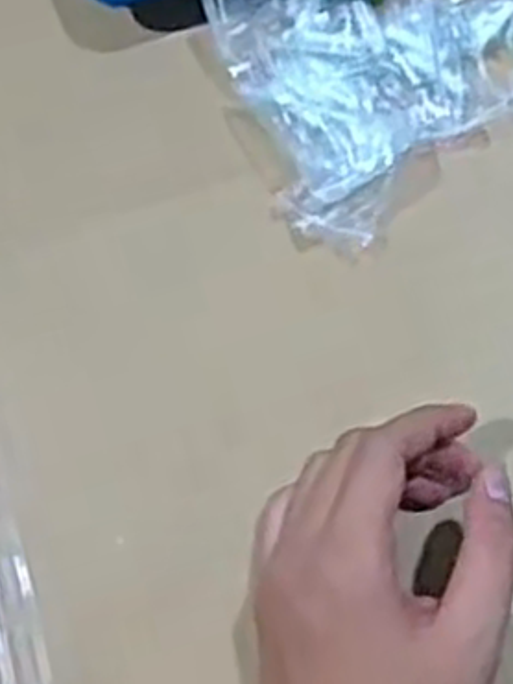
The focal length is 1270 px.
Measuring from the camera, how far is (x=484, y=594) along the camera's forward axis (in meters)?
0.439

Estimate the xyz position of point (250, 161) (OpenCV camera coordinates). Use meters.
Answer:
(-0.003, -0.079, 0.550)

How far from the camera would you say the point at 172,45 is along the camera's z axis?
1.870 feet

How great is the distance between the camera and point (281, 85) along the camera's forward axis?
0.540 m

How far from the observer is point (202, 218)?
55.0 cm

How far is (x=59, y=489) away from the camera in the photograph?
20.73 inches

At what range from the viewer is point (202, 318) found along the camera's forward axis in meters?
0.541

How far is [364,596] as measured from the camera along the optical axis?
43.1 cm

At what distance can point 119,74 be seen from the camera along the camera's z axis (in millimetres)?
570

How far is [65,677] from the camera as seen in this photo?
512 mm

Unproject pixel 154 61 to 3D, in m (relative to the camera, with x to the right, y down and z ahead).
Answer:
(-0.046, -0.126, 0.569)

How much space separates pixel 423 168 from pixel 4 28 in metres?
0.200

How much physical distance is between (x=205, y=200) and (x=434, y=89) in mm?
110

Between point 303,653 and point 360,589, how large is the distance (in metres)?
0.031

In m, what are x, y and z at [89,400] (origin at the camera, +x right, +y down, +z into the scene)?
(-0.068, 0.024, 0.534)
